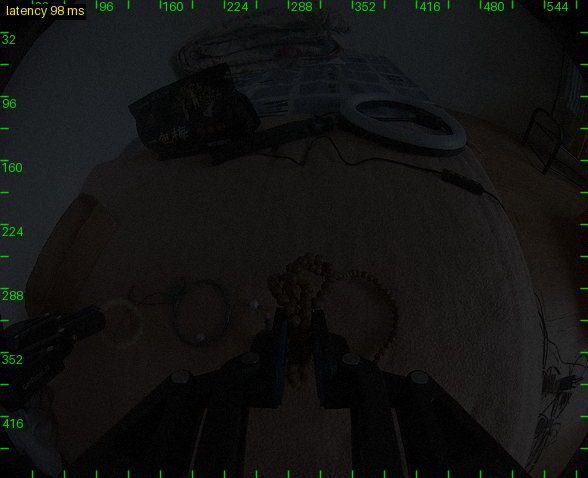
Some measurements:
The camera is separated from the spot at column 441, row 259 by 20.0 cm.
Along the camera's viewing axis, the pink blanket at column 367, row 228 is 23.2 cm out.
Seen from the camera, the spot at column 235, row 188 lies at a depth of 29.7 cm.
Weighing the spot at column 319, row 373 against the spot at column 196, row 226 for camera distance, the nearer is the spot at column 319, row 373.
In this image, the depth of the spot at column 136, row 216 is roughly 30.7 cm.
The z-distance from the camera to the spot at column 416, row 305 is 18.1 cm.
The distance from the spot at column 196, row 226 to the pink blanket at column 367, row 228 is 20.9 cm.
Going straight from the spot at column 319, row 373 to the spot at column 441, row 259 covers 19.5 cm.
